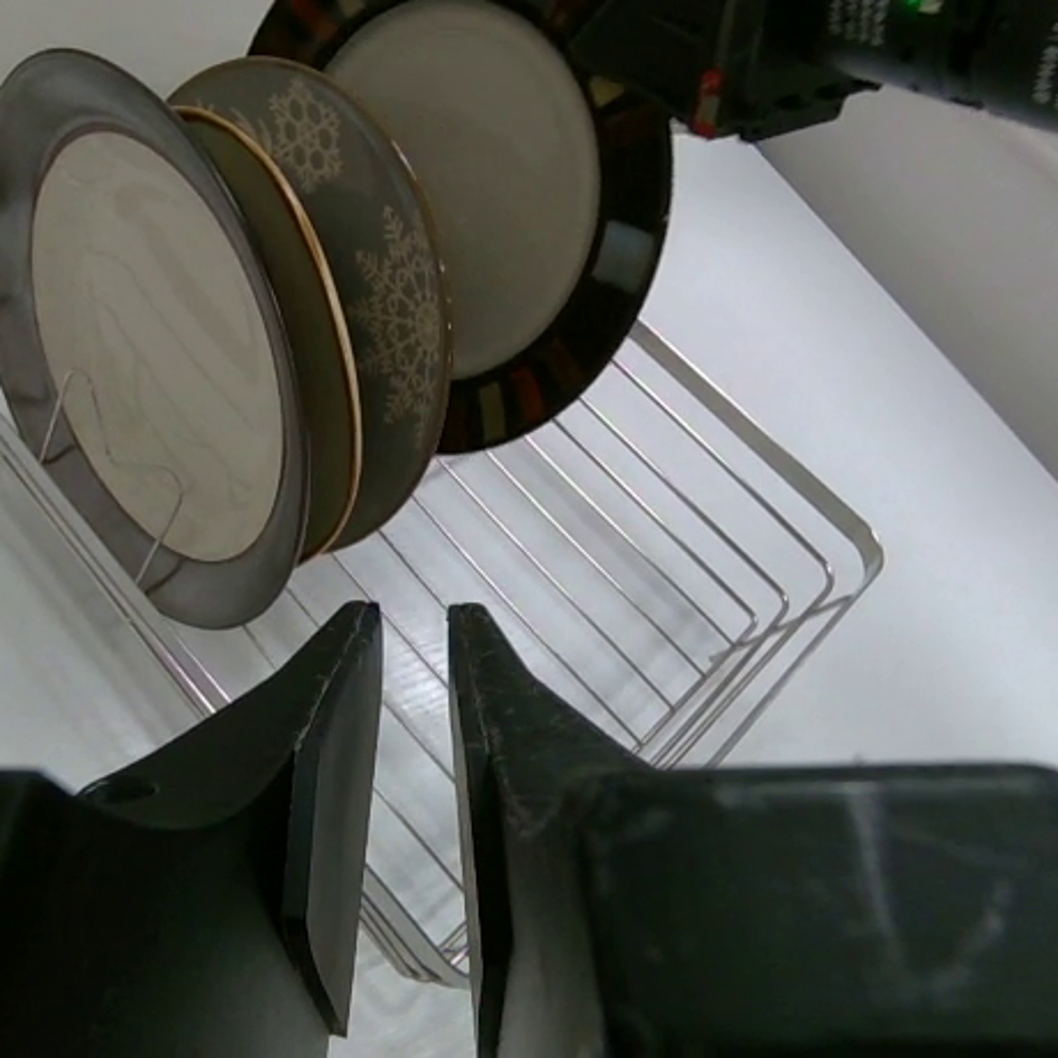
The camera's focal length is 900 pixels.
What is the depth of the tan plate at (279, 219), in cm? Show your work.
Actual span ~ 14.5 cm
Edges: (236, 124), (347, 518)
Span in the image = sqrt((347 - 236)**2 + (518 - 124)**2) = 409 px
Depth = focal length * actual span / span in the image = 900 * 14.5 / 409 = 31.9 cm
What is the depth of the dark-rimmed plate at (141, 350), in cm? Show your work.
Actual span ~ 21.3 cm
Edges: (42, 53), (233, 624)
Span in the image = sqrt((233 - 42)**2 + (624 - 53)**2) = 602 px
Depth = focal length * actual span / span in the image = 900 * 21.3 / 602 = 31.8 cm
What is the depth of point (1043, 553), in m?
0.659
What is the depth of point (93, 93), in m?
0.298
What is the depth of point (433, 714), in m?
0.436
